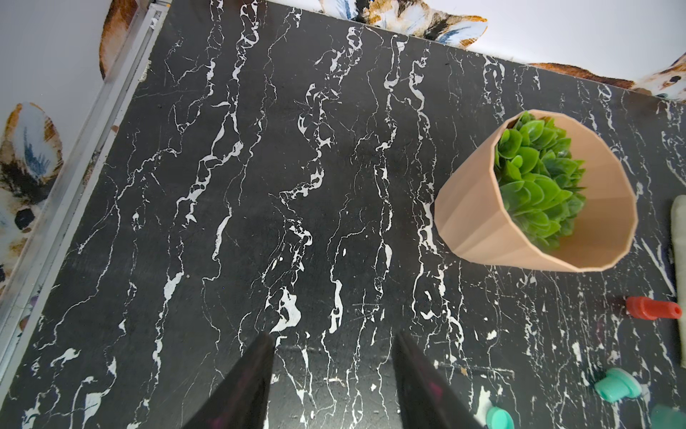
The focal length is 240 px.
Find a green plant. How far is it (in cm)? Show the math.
Position in the image: (539, 174)
Opposite edges: (510, 128), (572, 230)
Span in the image = sqrt((572 - 510)^2 + (230 - 128)^2) = 119 px
Physical span ≈ 10.3 cm
Distance = focal length * physical span / span in the image = 240 * 10.3 / 119 = 20.8 cm
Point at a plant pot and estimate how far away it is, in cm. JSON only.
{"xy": [480, 233], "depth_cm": 21.8}
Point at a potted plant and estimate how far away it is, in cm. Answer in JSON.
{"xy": [577, 240], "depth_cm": 22.1}
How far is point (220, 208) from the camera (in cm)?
27.4
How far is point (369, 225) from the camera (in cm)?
29.3
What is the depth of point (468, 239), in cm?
24.0
